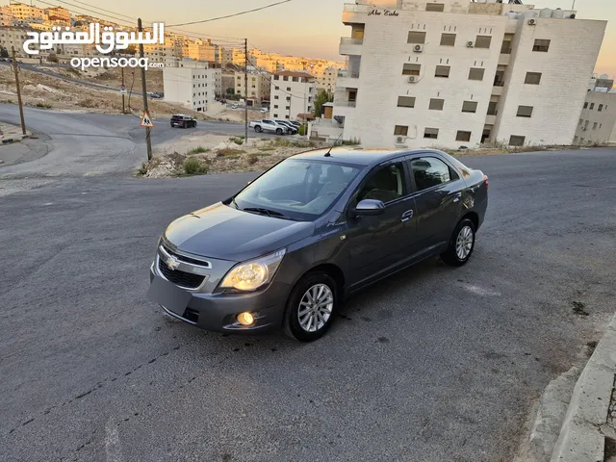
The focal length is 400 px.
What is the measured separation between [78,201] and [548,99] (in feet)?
139

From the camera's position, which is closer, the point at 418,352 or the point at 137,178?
the point at 418,352

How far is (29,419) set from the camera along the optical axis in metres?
2.82

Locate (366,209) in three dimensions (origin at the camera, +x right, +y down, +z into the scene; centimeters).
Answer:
(57, -21, 389)

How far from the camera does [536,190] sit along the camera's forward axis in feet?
33.4

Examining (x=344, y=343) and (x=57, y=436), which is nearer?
(x=57, y=436)

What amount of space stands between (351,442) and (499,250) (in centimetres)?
452

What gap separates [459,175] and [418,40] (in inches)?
1537

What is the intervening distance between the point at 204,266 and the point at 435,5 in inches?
1861

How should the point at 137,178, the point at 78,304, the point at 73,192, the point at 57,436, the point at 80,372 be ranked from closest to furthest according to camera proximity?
the point at 57,436, the point at 80,372, the point at 78,304, the point at 73,192, the point at 137,178

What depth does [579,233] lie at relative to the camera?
700 cm

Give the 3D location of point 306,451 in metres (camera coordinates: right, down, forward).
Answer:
(-0.01, 1.43, 2.58)

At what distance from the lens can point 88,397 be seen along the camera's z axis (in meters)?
3.04

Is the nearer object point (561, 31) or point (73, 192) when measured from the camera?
point (73, 192)

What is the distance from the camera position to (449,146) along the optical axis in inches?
1602

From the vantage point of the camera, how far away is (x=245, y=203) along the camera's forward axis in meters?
4.43

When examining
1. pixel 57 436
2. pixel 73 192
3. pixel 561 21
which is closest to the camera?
pixel 57 436

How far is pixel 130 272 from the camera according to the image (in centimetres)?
533

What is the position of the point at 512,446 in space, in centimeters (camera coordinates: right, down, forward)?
(133, 140, 259)

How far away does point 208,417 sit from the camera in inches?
112

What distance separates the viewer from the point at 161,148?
26.9 metres

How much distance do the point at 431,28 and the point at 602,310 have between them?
4096 centimetres

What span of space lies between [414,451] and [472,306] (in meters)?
2.27
